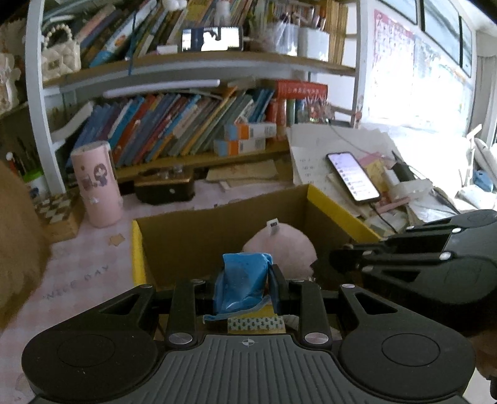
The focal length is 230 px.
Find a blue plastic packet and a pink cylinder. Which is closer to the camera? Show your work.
Blue plastic packet: at (245, 270), depth ≈ 13.9 cm
Pink cylinder: at (96, 183), depth ≈ 36.8 cm
Depths: 13.9 < 36.8
Answer: blue plastic packet
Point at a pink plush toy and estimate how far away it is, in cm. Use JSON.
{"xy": [282, 248], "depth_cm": 23.9}
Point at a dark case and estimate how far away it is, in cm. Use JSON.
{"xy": [164, 186], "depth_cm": 47.2}
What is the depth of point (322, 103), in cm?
71.4
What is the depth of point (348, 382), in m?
0.041
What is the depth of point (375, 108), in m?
1.113
